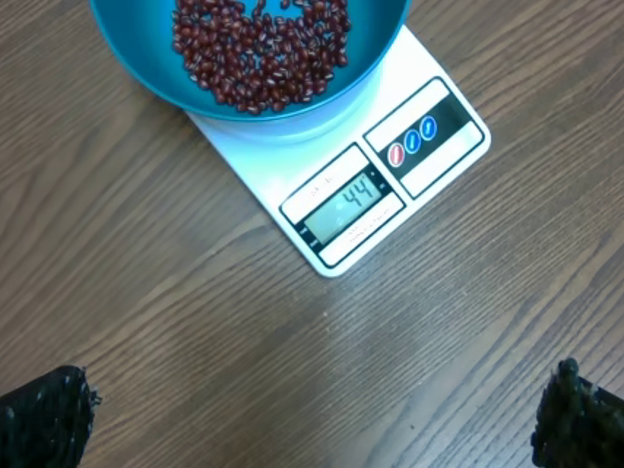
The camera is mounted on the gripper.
Q: How much distance separates the camera from point (404,395)? Reply in plain English.
A: From the lens, point (404,395) is about 0.325 meters away.
Q: I'm wondering how far point (539,253) is from point (493,268). Reply in plain English.
A: As the crow flies, point (493,268) to point (539,253) is 0.036 meters.
Q: Point (539,253) — depth? Reply in plain English.
A: From the lens, point (539,253) is about 0.332 meters away.
Q: If you measured straight from point (461,205) to point (418,69) with a ruler, what would you get? Reply in plain English.
A: The actual distance between point (461,205) and point (418,69) is close to 0.098 meters.
Q: Say the depth of point (418,69). Reply in plain English.
A: The scene depth at point (418,69) is 0.317 meters.
